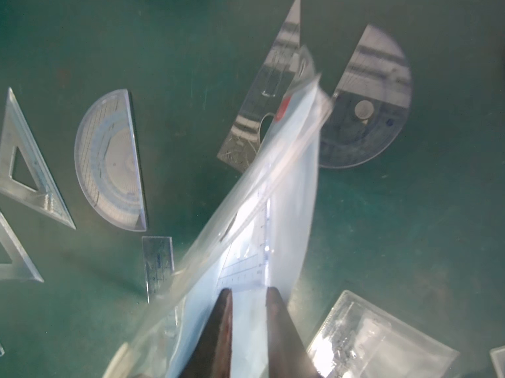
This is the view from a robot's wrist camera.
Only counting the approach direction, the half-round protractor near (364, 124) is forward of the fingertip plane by 8.7 cm.
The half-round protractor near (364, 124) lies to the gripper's right.
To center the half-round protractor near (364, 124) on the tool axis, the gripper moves 7.8 cm right and 5.0 cm up.
